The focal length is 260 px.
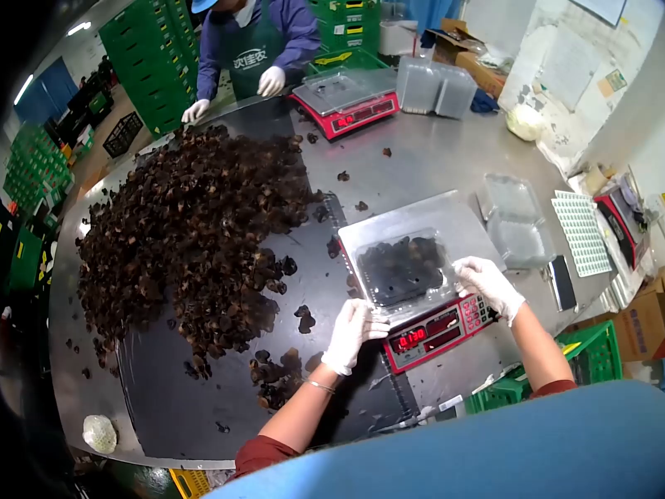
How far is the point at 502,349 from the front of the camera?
0.456 m

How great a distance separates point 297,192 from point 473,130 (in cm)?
69.2

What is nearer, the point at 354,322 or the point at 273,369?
the point at 354,322

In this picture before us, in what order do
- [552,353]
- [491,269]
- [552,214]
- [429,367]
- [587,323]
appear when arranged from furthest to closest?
1. [587,323]
2. [552,214]
3. [429,367]
4. [491,269]
5. [552,353]

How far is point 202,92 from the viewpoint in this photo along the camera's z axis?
839 millimetres

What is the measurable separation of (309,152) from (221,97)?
209.6cm

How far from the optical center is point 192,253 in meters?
0.570

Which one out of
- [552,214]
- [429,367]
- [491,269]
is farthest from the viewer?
[552,214]

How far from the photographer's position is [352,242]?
1.589ft

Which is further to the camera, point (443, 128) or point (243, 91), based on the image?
point (243, 91)

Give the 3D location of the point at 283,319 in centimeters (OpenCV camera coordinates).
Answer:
(-11.1, 15.3, 54.4)

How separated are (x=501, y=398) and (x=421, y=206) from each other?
0.464m

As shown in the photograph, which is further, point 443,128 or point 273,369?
point 443,128

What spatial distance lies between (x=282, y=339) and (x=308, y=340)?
5.8 cm

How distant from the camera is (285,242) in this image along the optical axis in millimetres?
632

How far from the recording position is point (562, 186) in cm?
62.8

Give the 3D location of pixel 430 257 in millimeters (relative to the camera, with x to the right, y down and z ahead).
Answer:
(172, 13, 428)

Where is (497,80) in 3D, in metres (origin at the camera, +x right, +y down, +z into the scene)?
(0.743, -0.828, 0.826)

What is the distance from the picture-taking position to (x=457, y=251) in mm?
459

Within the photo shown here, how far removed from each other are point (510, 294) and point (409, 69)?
2.658 feet

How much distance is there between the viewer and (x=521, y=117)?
25.48 inches

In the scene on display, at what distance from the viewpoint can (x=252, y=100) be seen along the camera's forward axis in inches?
36.64

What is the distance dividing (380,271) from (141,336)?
665 mm
